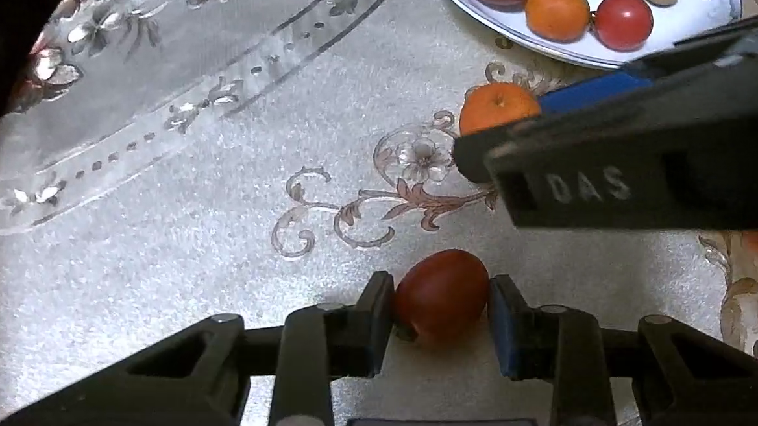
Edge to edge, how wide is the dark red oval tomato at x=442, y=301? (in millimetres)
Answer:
I'd say 28 millimeters.
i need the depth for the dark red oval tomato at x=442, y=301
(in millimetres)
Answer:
Estimated at 140 millimeters.
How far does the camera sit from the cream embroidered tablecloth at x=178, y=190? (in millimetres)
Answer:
It's roughly 188 millimeters from the lens.
